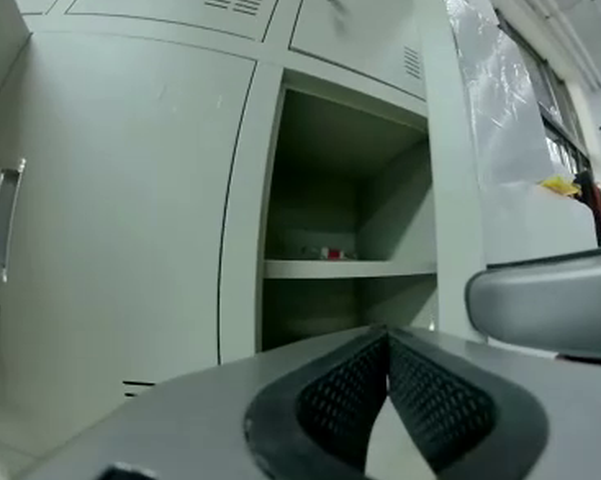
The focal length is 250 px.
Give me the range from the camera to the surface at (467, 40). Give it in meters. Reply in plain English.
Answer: The camera is separated from the surface at (467, 40) by 0.392m.
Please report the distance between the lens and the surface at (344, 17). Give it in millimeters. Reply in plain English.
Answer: In this image, the depth of the surface at (344, 17) is roughly 271mm.
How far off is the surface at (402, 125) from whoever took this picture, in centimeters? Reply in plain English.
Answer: The z-distance from the camera to the surface at (402, 125) is 33.4cm.
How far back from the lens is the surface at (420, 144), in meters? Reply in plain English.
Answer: The surface at (420, 144) sits 0.422m from the camera.
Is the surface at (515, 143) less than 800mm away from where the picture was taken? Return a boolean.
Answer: True
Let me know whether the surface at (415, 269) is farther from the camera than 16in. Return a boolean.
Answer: False
